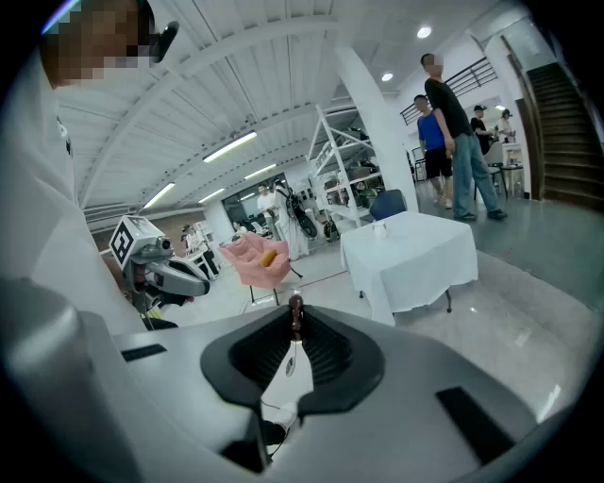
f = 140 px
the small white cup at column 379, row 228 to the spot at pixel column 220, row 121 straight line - 9.8 ft
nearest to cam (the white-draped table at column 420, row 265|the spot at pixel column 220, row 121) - the white-draped table at column 420, row 265
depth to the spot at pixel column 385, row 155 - 4.2 ft
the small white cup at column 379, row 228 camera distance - 2.5 ft
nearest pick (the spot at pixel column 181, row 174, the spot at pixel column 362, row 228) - the spot at pixel column 362, row 228
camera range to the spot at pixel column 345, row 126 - 6.0 ft
